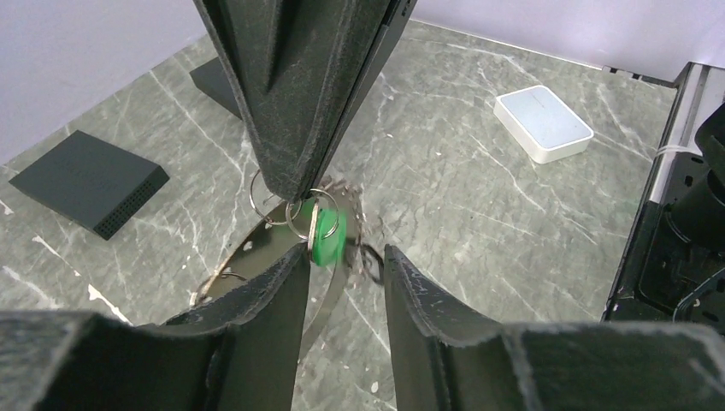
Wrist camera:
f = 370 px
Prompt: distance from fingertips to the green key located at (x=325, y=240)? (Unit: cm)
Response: Approx. 1.1cm.

